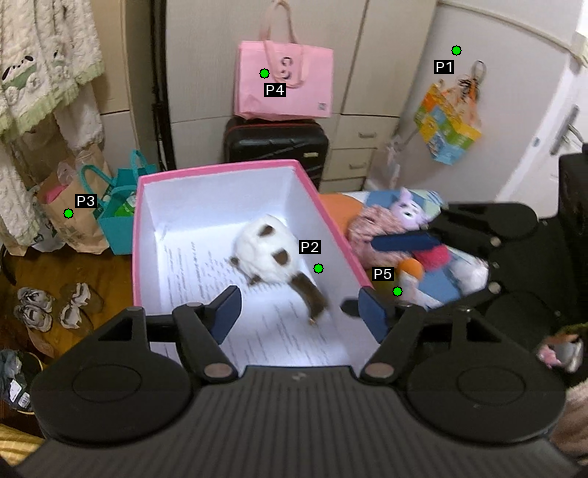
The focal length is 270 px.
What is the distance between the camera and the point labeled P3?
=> 69cm
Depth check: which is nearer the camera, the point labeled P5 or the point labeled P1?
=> The point labeled P5
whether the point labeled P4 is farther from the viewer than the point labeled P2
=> Yep
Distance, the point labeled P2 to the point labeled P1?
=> 110cm
